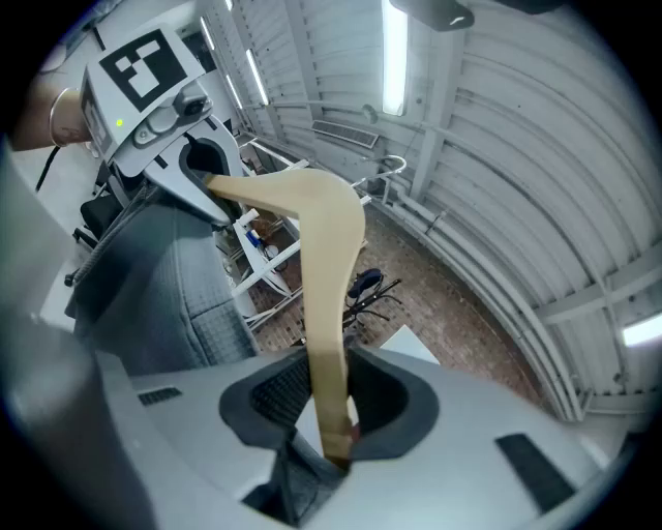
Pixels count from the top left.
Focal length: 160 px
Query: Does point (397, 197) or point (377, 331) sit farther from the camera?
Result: It's point (397, 197).
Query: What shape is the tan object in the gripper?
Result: It is a long, flat piece with a bend, like a boomerang.
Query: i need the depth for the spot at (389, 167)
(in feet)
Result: That's 5.4 ft.
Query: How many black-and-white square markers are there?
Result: Just one.
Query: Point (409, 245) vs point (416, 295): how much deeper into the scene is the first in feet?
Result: 0.8 ft, approximately.
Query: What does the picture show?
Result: A fisheye view of two grippers holding a bent tan piece, with grey fabric beside it, in a room with white corrugated walls and a brick-patterned floor.
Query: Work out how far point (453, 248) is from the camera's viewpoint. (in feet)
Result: Around 4.2 ft.
